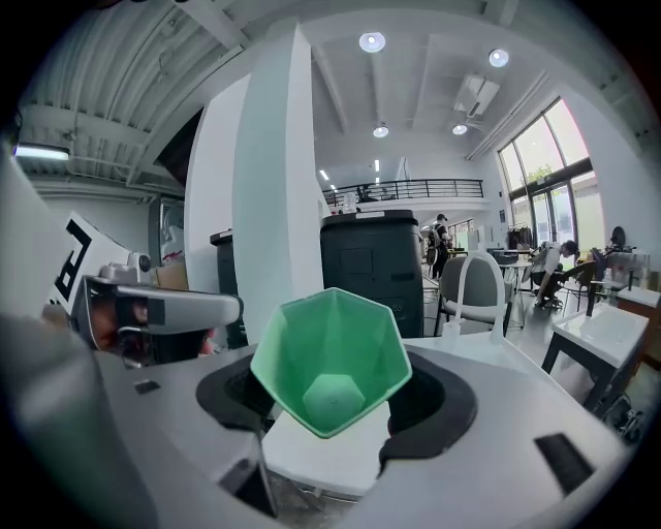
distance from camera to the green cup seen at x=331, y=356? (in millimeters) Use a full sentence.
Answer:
From where the picture was taken, the green cup seen at x=331, y=356 is about 117 millimeters away.
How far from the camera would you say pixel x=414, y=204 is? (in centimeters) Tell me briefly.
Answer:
The depth of pixel x=414, y=204 is 507.9 centimeters.
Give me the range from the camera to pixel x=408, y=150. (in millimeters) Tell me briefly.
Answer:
Measured from the camera, pixel x=408, y=150 is 4662 millimeters away.
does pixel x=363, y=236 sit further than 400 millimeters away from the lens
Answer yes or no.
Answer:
yes
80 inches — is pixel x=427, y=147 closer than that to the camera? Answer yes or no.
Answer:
no
